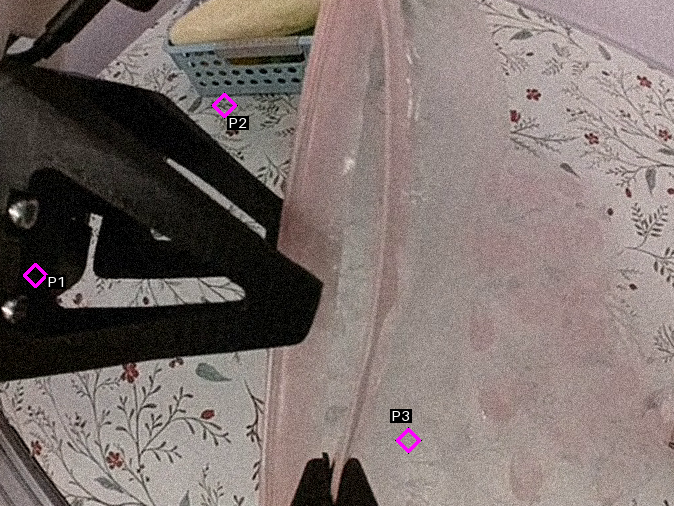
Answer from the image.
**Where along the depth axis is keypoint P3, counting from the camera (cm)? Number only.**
28.4

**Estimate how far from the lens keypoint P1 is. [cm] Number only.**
8.0

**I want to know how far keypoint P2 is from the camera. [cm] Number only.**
45.6

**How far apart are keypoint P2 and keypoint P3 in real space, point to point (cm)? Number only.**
37.1

